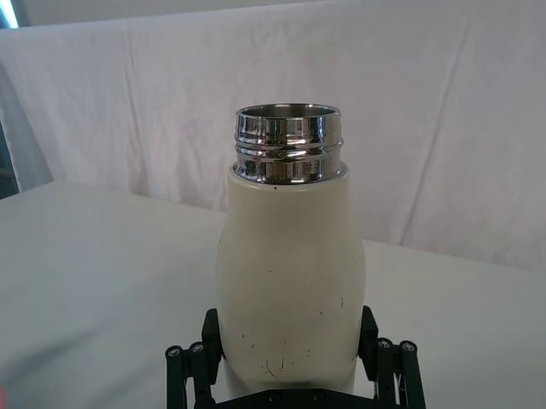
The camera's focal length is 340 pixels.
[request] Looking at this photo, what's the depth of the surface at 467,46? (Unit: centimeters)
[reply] approx. 38.9 cm
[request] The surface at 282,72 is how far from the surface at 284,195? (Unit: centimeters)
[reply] approx. 43.1 cm
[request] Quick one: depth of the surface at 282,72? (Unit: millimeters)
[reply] approx. 498 mm
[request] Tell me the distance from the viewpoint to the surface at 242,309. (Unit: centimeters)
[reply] approx. 13.9 cm
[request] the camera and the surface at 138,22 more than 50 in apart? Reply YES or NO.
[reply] NO
